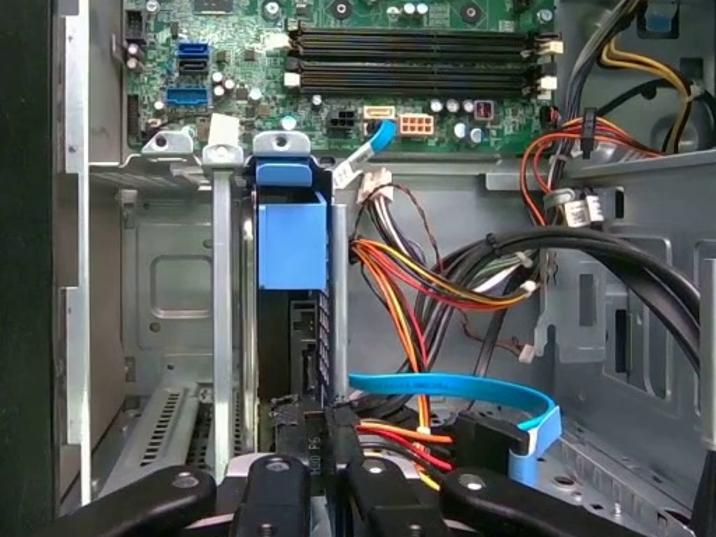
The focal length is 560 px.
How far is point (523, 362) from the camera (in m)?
0.33
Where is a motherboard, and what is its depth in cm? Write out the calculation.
Position in the image: (325, 4)
Endpoints: (125, 13), (553, 13)
Span in the image = 553 - 125 = 428 px
Actual span ≈ 24.7 cm
Distance = focal length × actual span / span in the image = 560 × 24.7 / 428 = 32.3 cm
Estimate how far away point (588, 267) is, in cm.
28.0
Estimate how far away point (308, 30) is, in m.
0.31
